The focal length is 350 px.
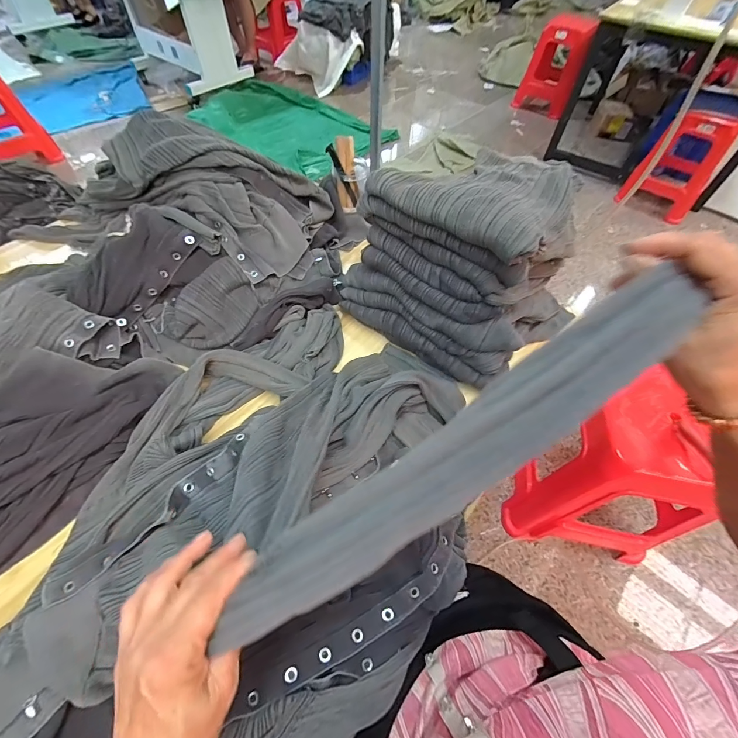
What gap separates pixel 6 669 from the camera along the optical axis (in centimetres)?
33.0

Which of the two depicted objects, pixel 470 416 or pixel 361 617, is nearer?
pixel 470 416

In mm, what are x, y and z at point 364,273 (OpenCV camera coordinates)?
(-8, -154, 572)

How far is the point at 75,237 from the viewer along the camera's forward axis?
692 mm

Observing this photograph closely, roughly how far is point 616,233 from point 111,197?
227.8 centimetres

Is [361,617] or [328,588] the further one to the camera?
[361,617]

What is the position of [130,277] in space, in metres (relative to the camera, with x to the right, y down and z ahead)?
(-0.368, -0.141, 0.545)

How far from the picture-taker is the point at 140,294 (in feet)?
1.80

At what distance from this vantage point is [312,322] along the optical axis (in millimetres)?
570

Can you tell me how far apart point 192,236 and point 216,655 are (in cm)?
55.1

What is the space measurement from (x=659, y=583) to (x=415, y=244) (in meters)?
1.21

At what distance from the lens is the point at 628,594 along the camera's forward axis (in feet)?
3.32

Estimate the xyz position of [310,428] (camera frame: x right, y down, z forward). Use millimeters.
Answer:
(-68, 70, 409)

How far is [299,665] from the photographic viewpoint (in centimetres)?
34.0

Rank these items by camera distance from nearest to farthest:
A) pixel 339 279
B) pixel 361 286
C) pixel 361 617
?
1. pixel 361 617
2. pixel 361 286
3. pixel 339 279

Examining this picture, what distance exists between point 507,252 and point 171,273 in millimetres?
504

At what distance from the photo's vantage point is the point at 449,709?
1.058 feet

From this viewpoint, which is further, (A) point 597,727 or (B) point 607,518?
(B) point 607,518

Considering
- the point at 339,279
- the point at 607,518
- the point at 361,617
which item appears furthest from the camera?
the point at 607,518

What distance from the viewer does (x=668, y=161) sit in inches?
78.97

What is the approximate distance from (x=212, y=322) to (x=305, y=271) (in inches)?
6.96

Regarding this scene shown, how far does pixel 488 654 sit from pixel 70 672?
0.40m

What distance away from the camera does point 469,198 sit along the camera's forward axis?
0.42 meters
